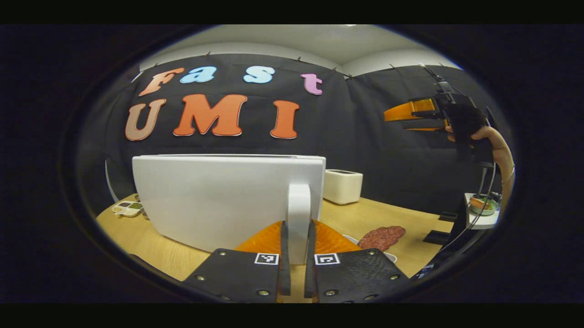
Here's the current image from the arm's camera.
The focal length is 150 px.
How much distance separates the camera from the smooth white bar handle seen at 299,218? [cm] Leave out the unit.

12.1

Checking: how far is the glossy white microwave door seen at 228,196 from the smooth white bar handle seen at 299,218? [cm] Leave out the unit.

7.7

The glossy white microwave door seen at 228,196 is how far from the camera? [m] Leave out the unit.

0.140

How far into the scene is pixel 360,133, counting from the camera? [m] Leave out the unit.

0.846

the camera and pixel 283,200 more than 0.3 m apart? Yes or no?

no

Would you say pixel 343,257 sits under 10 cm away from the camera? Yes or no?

yes

